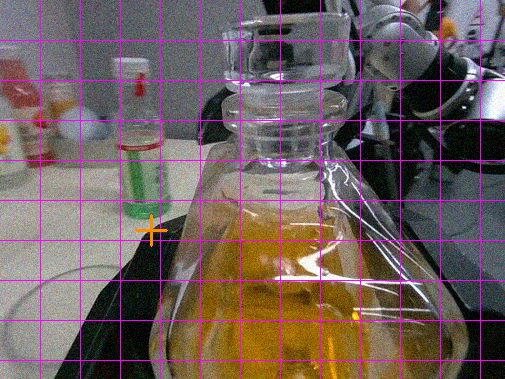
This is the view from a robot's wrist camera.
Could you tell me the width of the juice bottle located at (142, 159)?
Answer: About 5.9 cm across.
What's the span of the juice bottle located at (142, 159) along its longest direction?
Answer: Around 19.6 cm long.
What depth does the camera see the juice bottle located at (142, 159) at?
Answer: Maybe 38.0 cm.
